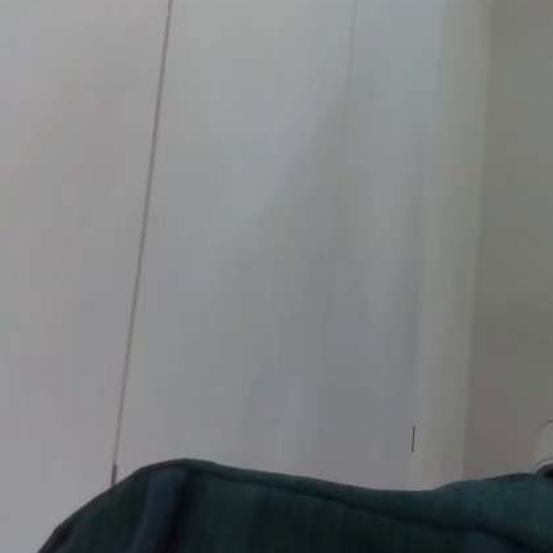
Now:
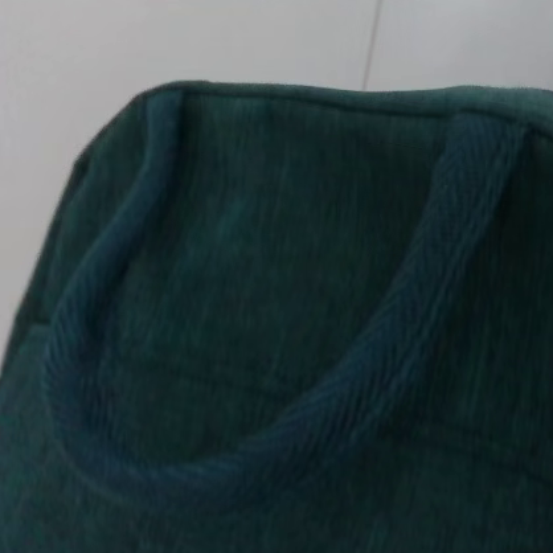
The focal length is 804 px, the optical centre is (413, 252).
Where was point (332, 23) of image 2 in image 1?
[92, 292]
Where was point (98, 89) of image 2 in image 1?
out of view
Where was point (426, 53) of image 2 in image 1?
[199, 300]
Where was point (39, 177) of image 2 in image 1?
out of view
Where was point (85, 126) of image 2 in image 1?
out of view
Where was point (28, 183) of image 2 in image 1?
out of view
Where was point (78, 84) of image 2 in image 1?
out of view
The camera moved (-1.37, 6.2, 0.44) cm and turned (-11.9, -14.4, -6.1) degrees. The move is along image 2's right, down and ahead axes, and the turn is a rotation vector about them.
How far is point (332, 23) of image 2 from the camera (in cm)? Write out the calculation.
In image 1: (92, 292)
Lens distortion: small
Corrected for the turn = (92, 292) rotated by (11.9, 14.4, 6.1) degrees = (313, 104)
Disparity in y = 104 − 23 = 81 px
Pixels from centre = 104 − 252 = -148 px
Depth = (focal length × move down − pixels from centre × move ahead) / disparity = (804 × 6.2 − (-148) × 0.44) / 81 = (4984.8 − (-65.12)) / 81 = 5049.92 / 81 = 62.3 cm
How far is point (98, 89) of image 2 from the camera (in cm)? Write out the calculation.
In image 1: out of view, so can't triangulate
Depth by eye ≈ 46.8 cm
